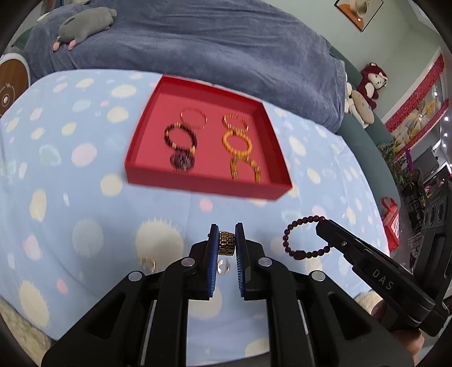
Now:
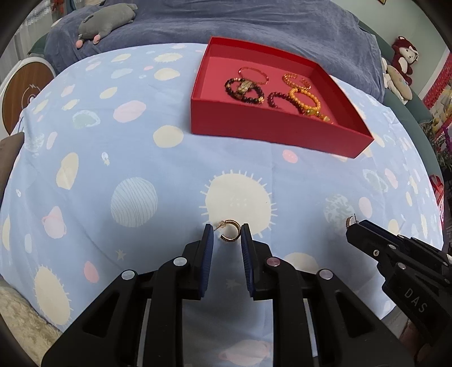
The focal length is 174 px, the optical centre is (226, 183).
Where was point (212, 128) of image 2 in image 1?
[143, 182]
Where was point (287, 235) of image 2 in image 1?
hidden
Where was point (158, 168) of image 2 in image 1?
[103, 213]
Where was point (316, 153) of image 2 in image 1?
[232, 200]
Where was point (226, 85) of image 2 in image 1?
[166, 132]
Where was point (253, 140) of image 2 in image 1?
[176, 191]
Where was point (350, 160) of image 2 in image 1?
[269, 204]
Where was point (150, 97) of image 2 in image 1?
[101, 142]
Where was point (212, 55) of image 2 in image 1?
[162, 92]
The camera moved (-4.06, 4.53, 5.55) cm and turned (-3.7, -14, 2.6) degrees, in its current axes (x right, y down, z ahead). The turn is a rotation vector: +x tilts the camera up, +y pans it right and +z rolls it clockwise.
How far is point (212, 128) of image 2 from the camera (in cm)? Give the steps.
Match in image 1: (143, 182)
Lens distortion: too large to triangulate
Depth by eye ≈ 17.4 cm
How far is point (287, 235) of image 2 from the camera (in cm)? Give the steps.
Match in image 1: hidden, so can't triangulate
Depth by eye ≈ 14.5 cm
